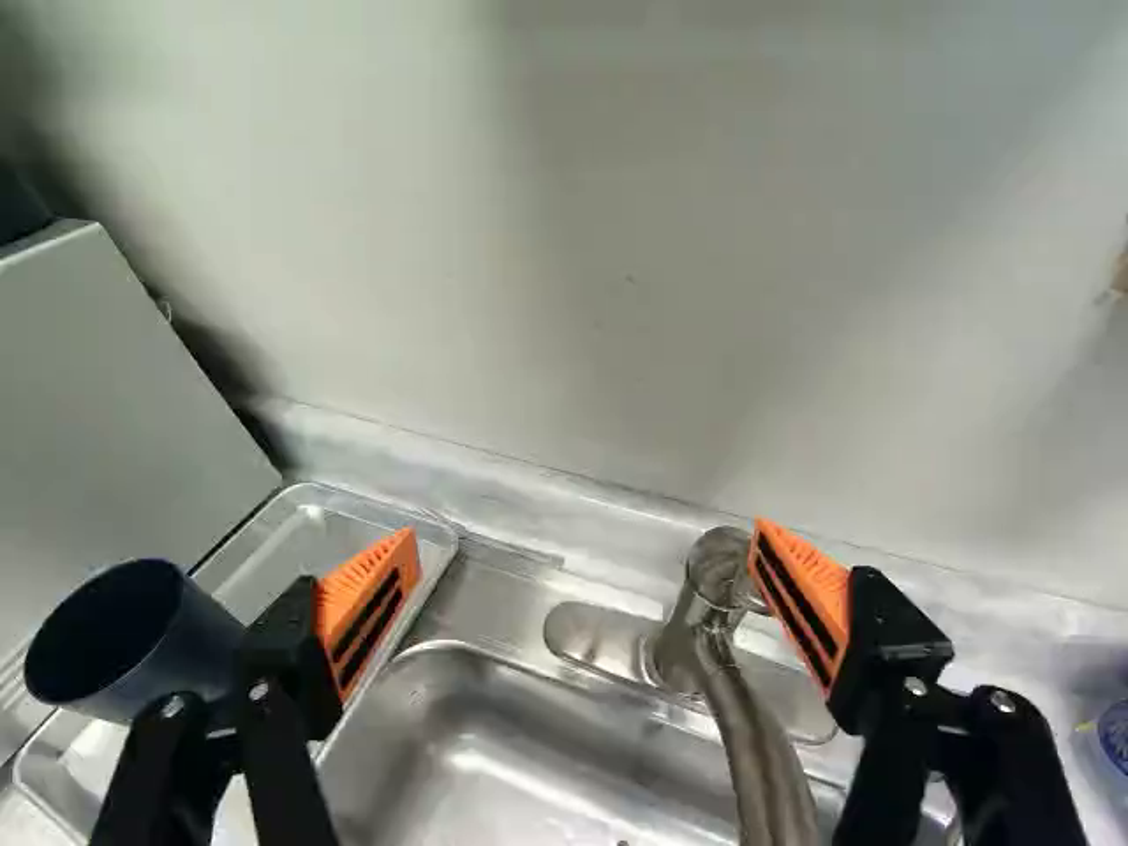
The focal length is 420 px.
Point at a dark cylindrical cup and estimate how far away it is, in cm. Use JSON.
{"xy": [138, 635], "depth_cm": 28.3}
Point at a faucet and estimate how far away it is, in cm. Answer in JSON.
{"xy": [691, 651], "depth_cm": 27.7}
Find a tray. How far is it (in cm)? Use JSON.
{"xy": [311, 527], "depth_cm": 49.0}
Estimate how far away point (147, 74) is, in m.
0.277
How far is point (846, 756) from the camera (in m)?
0.335
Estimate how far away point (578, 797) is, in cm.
47.6
